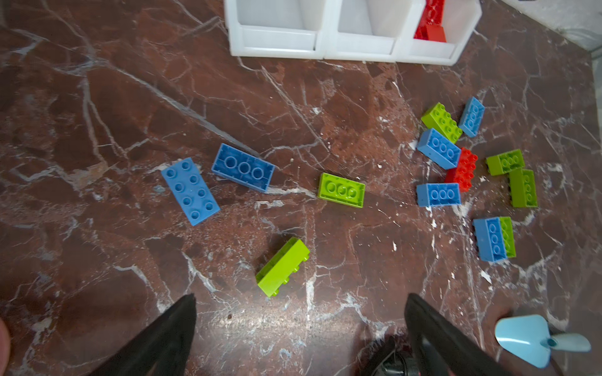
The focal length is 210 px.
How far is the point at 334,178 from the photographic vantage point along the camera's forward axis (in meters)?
0.289

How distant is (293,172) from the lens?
283 millimetres

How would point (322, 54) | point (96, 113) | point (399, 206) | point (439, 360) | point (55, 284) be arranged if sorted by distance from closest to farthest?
point (439, 360), point (55, 284), point (96, 113), point (322, 54), point (399, 206)

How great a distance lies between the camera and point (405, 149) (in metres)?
0.341

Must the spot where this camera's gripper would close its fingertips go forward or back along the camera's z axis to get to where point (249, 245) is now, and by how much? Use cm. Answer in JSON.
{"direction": "forward", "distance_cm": 16.1}

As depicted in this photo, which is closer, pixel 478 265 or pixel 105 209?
pixel 105 209

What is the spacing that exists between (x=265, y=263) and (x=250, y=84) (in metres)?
0.217

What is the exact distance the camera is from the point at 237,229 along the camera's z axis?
254 mm

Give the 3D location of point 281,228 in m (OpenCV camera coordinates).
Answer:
(-0.023, 0.049, 0.269)

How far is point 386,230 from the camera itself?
313 millimetres

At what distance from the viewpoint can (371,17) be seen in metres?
0.343

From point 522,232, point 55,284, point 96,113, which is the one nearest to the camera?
point 55,284

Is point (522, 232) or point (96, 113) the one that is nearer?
point (96, 113)

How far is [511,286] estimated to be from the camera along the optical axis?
0.371 metres

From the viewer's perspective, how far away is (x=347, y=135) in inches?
12.36

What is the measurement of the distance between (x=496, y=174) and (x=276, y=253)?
43.3 cm

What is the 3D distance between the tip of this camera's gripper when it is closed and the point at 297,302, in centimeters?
18.9

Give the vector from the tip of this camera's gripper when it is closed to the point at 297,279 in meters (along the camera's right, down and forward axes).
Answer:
(-0.002, 0.058, 0.173)

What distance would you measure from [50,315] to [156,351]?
0.766 feet

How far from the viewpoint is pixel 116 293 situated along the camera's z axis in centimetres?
21.4

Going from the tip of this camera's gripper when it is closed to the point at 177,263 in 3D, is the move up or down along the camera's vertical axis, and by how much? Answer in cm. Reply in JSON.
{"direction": "down", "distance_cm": 2.7}

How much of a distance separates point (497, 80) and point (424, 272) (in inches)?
15.91

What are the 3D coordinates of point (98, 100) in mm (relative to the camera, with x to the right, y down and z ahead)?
(-219, -88, 229)

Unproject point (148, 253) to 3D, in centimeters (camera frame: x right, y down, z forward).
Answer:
(-16.1, 6.6, 22.6)

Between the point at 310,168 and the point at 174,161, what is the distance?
0.167 meters

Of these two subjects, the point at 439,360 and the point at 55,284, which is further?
the point at 55,284

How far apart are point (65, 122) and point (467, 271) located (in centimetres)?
56.7
